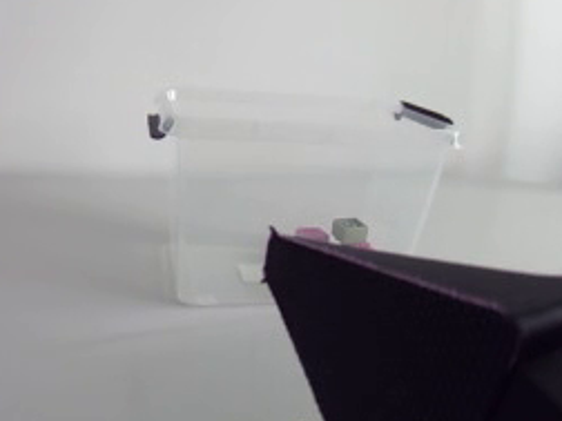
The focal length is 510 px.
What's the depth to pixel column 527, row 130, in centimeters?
115.6
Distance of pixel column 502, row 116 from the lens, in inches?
43.3
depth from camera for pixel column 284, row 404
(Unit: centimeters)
35.8
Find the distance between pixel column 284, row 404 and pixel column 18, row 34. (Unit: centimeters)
63.1
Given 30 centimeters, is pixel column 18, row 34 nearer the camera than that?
No.
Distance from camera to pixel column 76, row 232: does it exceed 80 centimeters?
No.
